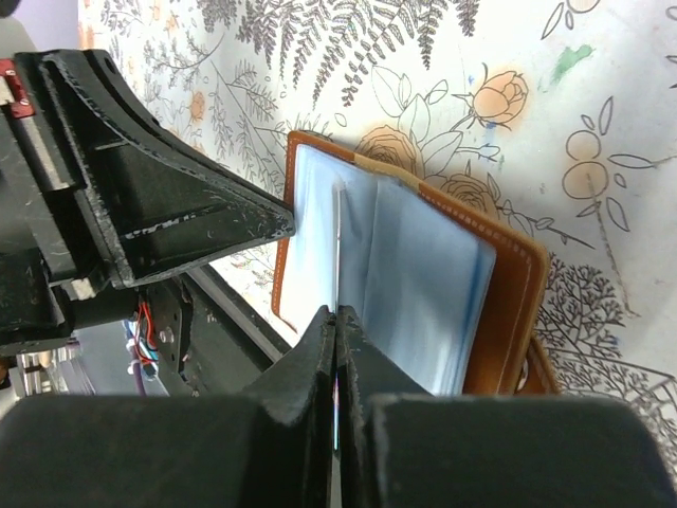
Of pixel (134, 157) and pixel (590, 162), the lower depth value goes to pixel (590, 162).
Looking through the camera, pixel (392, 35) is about 17.9 centimetres away.
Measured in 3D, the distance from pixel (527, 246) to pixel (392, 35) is 10.2 centimetres.
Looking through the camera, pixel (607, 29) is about 12.5 centimetres away.
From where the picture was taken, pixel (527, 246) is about 12.9 centimetres away.
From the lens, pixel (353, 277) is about 19.7 centimetres away.
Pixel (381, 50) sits 18.5 centimetres from the camera.
